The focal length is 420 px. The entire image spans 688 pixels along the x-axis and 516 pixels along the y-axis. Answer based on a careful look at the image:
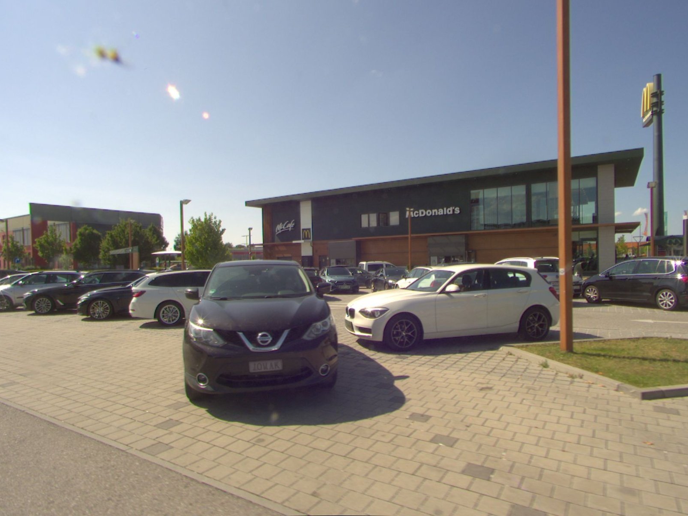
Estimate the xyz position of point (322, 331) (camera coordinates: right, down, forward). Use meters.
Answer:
(-0.24, 0.81, 4.80)

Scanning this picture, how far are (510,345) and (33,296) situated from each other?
15.5m

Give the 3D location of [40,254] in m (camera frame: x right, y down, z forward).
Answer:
(-50.40, -0.53, 69.20)

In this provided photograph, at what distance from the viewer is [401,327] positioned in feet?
24.3

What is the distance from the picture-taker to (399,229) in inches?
1734

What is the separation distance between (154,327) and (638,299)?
1443 centimetres

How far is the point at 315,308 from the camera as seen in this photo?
5.03 metres

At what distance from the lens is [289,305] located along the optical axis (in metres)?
4.99

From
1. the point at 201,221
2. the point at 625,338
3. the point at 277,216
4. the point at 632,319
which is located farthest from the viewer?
the point at 277,216

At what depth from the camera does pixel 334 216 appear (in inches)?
1903

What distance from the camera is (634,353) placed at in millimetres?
6643

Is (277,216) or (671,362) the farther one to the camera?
(277,216)

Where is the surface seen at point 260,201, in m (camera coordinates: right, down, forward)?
(-10.28, -6.71, 52.00)

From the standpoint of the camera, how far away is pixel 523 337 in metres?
8.00

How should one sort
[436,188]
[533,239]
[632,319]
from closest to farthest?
[632,319], [533,239], [436,188]

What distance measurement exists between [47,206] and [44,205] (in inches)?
22.0

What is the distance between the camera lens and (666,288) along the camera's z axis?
1261 cm

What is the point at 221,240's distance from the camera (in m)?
29.0

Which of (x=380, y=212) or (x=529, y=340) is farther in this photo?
(x=380, y=212)

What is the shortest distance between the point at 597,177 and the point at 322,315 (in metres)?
37.2

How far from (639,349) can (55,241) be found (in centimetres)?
7475

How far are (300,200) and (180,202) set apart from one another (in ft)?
73.7

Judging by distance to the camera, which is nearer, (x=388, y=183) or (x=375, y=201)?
(x=388, y=183)
